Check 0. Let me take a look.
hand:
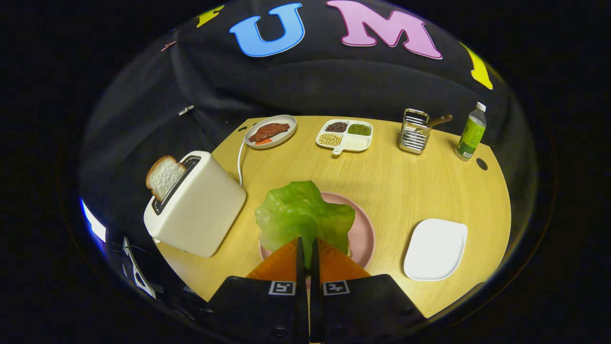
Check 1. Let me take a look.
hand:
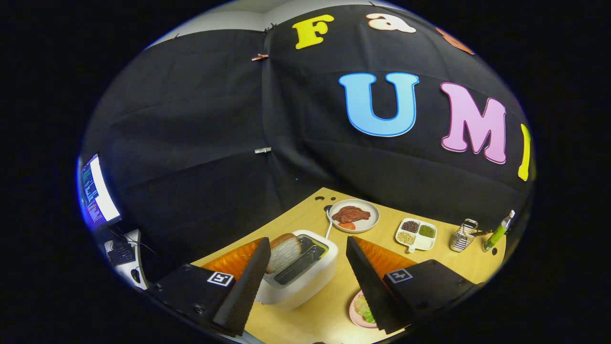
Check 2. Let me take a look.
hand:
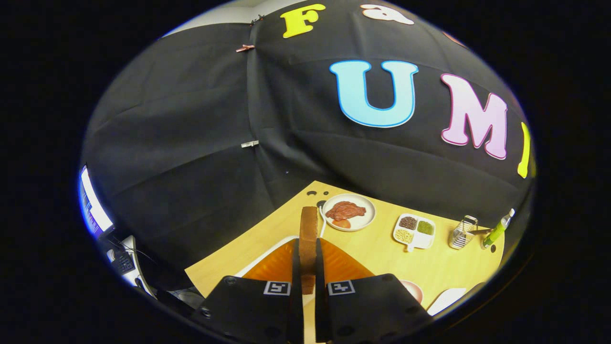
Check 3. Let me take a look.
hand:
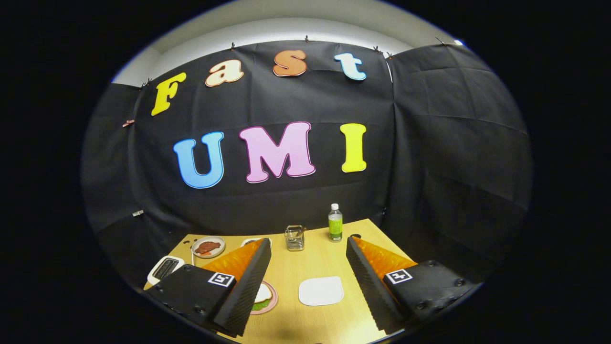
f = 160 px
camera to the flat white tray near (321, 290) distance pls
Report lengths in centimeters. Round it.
Judging by eye, the flat white tray near (321, 290) is 39 cm from the camera.
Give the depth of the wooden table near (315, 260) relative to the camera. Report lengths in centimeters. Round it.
The picture puts the wooden table near (315, 260) at a depth of 57 cm.
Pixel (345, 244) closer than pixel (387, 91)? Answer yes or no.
Yes
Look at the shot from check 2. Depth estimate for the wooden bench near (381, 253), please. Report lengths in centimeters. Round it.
The distance between the lens and the wooden bench near (381, 253) is 40 cm.
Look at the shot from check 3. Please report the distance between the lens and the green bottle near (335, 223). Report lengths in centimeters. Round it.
The camera sees the green bottle near (335, 223) at a depth of 64 cm.
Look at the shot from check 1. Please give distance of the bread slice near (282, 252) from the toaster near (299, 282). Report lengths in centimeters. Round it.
Taking depth into account, the bread slice near (282, 252) and the toaster near (299, 282) are 7 cm apart.
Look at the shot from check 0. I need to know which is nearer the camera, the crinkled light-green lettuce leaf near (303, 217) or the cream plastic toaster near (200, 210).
From the camera's viewpoint, the closer of the crinkled light-green lettuce leaf near (303, 217) and the cream plastic toaster near (200, 210) is the crinkled light-green lettuce leaf.
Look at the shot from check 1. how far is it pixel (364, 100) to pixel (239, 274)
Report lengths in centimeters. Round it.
The real-world distance between pixel (364, 100) and pixel (239, 274) is approximately 72 cm.
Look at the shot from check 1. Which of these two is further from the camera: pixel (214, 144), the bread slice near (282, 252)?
Of the two, pixel (214, 144) and the bread slice near (282, 252), the farther is pixel (214, 144).
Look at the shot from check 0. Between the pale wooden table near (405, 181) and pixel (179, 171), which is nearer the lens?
Looking at pixel (179, 171) and the pale wooden table near (405, 181), what sits nearer the lens is pixel (179, 171).
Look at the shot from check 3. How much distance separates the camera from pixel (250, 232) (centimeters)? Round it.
The depth of pixel (250, 232) is 86 cm.
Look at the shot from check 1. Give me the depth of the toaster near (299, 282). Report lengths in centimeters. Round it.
The toaster near (299, 282) lies at roughly 21 cm from the camera.
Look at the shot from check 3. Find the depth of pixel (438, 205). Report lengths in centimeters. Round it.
Seen from the camera, pixel (438, 205) lies at a depth of 64 cm.
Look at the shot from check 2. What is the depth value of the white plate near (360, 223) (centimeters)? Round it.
The white plate near (360, 223) appears at a camera distance of 53 cm.
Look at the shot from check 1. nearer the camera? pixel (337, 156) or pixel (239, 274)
Of pixel (337, 156) and pixel (239, 274), the camera is closer to pixel (239, 274).
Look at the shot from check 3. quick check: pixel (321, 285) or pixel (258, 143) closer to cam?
Pixel (321, 285) and pixel (258, 143) differ in depth, and the closer of them is pixel (321, 285).
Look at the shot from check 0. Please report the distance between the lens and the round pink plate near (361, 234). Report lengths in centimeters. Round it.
The distance between the lens and the round pink plate near (361, 234) is 25 cm.
